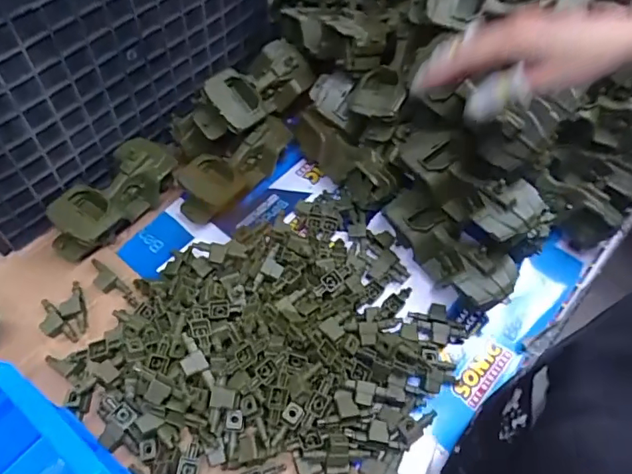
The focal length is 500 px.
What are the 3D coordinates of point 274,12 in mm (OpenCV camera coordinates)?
(-63, -330, 747)

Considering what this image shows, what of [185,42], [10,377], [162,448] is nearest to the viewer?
[10,377]

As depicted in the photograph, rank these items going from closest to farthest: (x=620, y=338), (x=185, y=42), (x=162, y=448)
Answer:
(x=620, y=338) → (x=162, y=448) → (x=185, y=42)

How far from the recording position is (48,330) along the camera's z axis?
21.89 inches

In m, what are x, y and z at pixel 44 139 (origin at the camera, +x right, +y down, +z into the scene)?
(-0.307, -0.109, 0.554)

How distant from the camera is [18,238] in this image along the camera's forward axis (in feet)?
2.01

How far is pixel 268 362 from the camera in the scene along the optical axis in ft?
1.69

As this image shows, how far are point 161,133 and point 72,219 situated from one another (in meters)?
0.18

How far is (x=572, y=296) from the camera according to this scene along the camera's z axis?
0.64m

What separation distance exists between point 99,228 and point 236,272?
0.17m

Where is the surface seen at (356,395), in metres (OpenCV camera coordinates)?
(0.042, 0.169, 0.529)

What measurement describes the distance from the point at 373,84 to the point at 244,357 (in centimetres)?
37.0

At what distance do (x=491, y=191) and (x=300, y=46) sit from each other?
0.32 m

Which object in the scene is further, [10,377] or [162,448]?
[162,448]

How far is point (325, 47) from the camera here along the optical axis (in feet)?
2.08

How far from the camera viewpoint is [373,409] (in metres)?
0.53

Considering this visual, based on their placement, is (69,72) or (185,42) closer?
(69,72)

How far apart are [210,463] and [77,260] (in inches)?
11.79

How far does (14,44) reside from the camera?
0.47 metres

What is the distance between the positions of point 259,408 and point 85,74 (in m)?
0.41

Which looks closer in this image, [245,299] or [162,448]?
[162,448]

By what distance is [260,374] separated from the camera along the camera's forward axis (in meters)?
0.51

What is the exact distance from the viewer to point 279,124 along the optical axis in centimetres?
69.2
